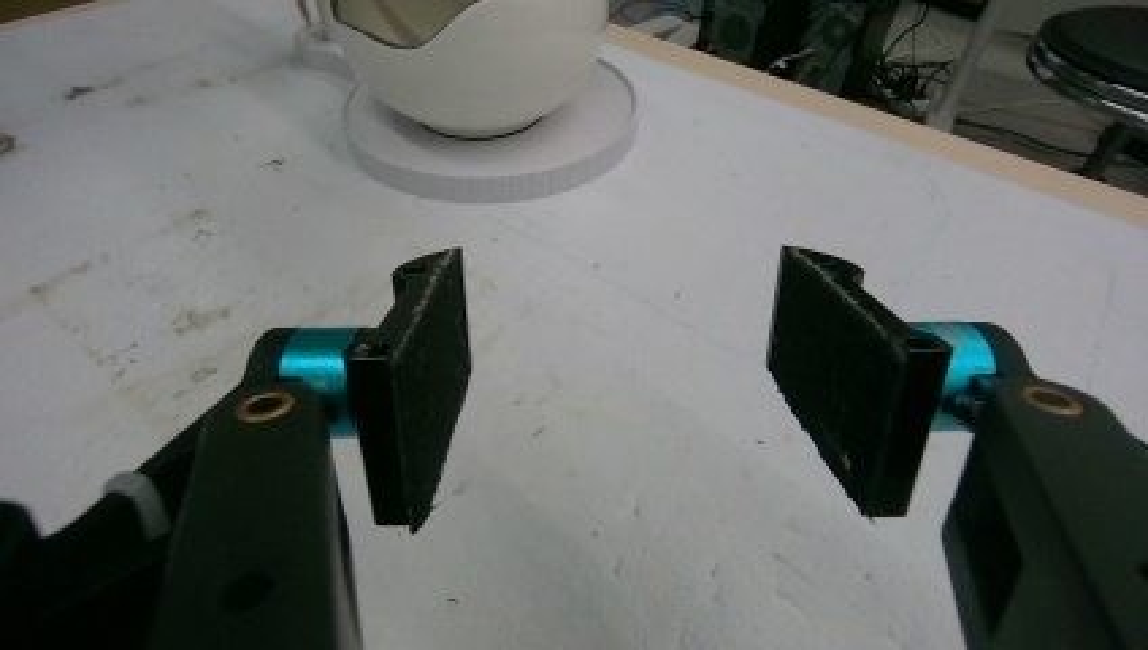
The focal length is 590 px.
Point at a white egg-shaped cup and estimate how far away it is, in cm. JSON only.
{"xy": [475, 69], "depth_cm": 25.6}
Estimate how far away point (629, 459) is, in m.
0.194
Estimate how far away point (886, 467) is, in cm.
8.1
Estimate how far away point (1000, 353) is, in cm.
8.2
